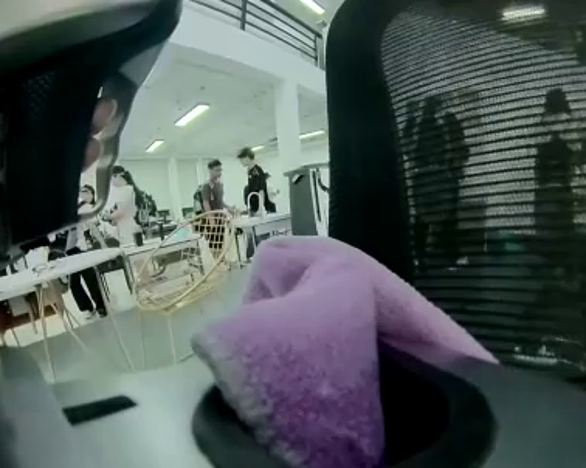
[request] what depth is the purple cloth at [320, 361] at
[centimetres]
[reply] 7.2 cm
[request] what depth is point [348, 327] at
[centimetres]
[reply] 7.8 cm
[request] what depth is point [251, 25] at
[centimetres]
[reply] 233.8 cm
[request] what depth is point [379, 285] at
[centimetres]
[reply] 9.1 cm
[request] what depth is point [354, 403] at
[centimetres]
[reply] 6.9 cm
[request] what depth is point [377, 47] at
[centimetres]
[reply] 13.3 cm
